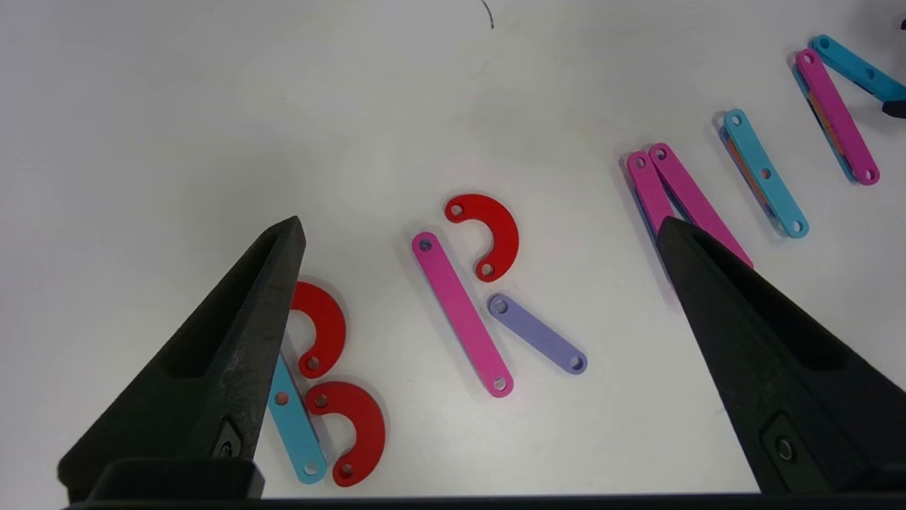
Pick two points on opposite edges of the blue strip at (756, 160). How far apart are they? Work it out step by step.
Actual span ~ 11.8 cm
Edge pixels: (728, 112), (801, 237)
Apparent span = sqrt((801 - 728)**2 + (237 - 112)**2) = 145 px
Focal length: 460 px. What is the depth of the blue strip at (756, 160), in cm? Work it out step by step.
Distance = focal length * actual span / apparent span = 460 * 11.8 / 145 = 37.4 cm
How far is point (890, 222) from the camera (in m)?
0.394
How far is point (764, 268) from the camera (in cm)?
37.5
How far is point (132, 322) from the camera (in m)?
0.314
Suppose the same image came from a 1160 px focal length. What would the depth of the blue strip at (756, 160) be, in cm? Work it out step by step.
Distance = focal length * actual span / apparent span = 1160 * 11.8 / 145 = 94.4 cm
